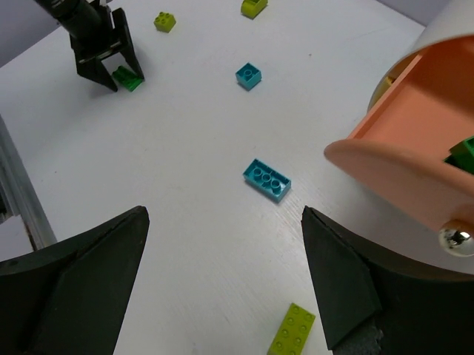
Q1. The cyan lego at x=267, y=180: still ahead of the fingertips after they advance 9.9 cm in the direction they face? Reply YES or NO.
A1. YES.

Q2. By how much, and which way, is the lime brick at x=292, y=336 off to the side of the gripper in cm? Roughly is fine.
A2. right 7

Q3. Horizontally speaking, is the cyan lego at x=267, y=180 right of the tool tip? Reply YES or NO.
A3. YES.

